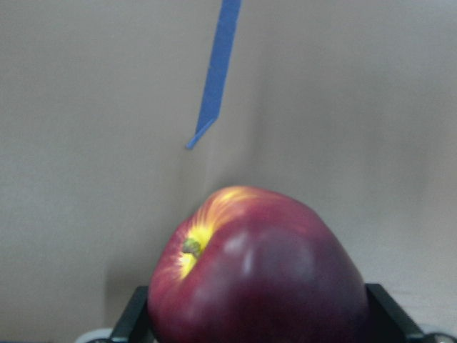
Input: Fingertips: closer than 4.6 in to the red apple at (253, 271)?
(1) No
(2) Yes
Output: 2
